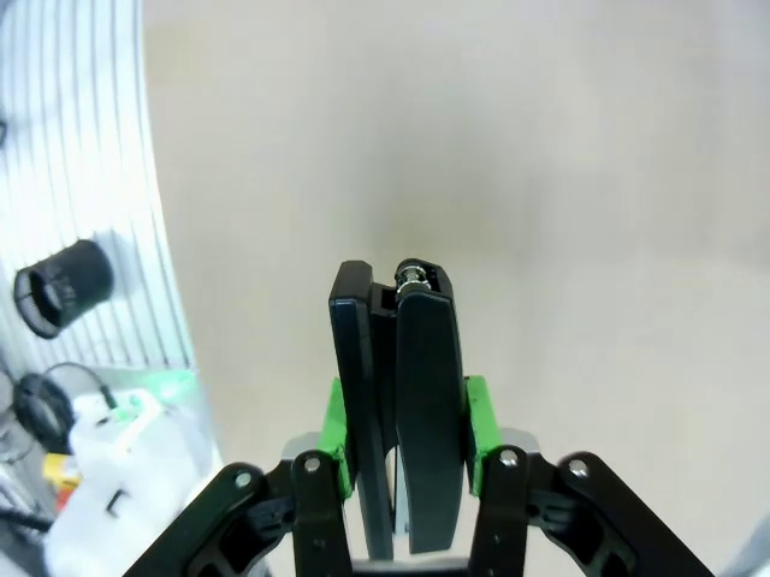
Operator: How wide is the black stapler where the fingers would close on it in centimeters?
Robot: 3.3 cm
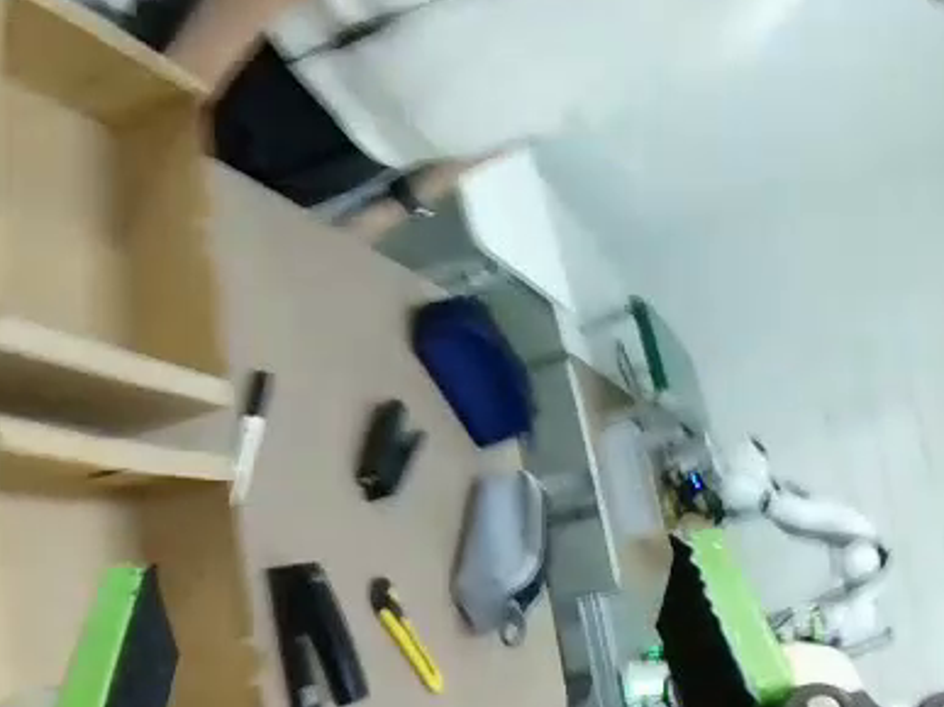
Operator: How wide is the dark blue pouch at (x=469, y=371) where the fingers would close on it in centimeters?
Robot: 10.9 cm
